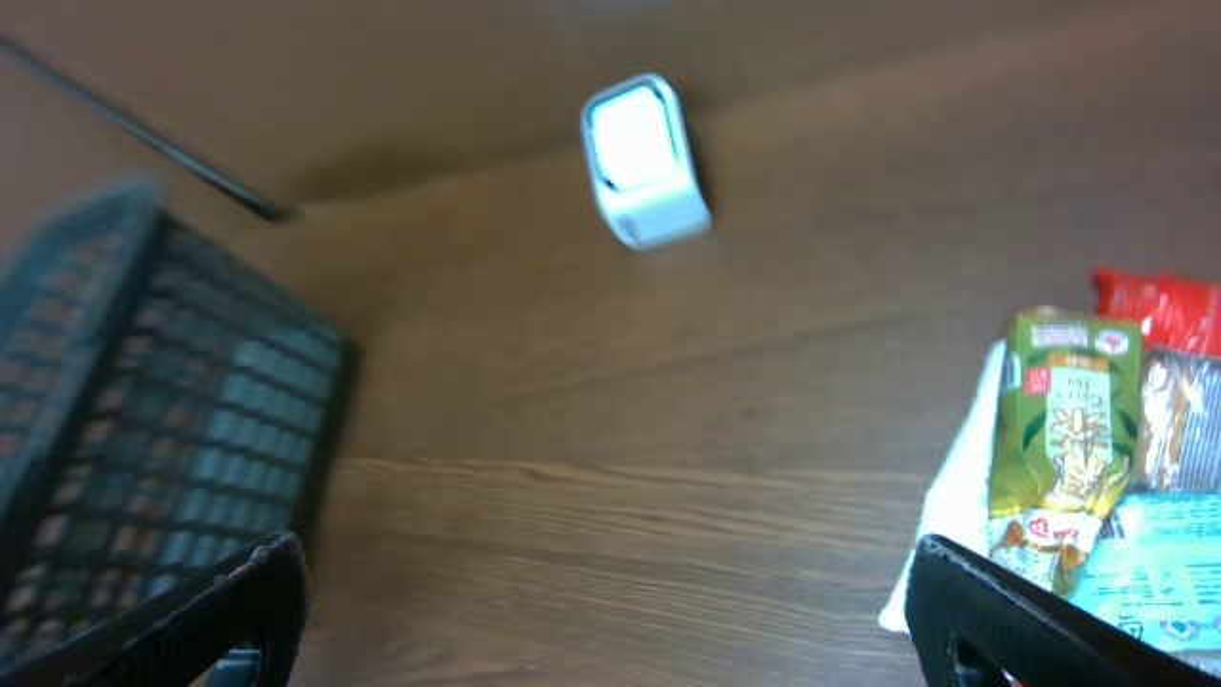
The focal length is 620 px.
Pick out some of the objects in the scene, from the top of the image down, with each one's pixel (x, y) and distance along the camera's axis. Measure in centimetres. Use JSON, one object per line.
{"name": "thin black rod", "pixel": [269, 210], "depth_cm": 103.6}
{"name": "red snack packet", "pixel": [1178, 313], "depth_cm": 34.6}
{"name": "dark plastic basket", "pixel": [166, 407], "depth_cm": 52.7}
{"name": "green snack packet", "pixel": [1067, 418], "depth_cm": 30.5}
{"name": "white tissue packet", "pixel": [956, 502], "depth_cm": 36.5}

